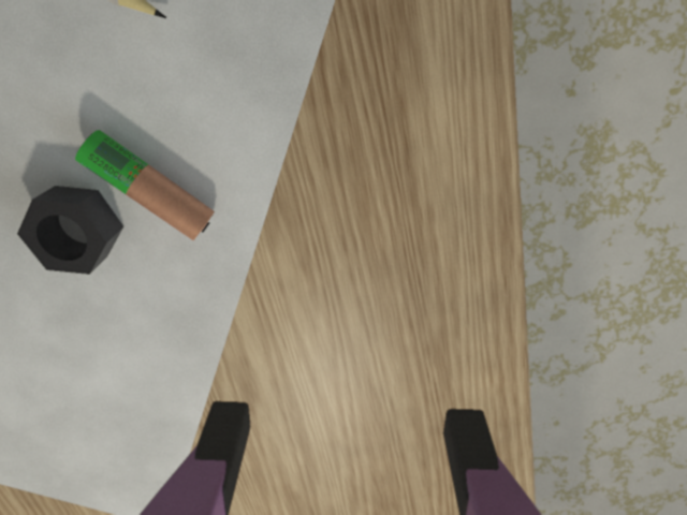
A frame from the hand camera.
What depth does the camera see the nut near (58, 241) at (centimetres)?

about 25.9 centimetres

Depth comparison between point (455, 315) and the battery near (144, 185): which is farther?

point (455, 315)

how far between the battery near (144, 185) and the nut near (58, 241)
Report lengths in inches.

about 2.6 inches

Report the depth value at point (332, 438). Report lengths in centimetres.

about 32.9 centimetres

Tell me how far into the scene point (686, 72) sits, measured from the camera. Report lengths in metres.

about 1.032 metres

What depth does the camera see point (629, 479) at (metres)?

about 1.573 metres

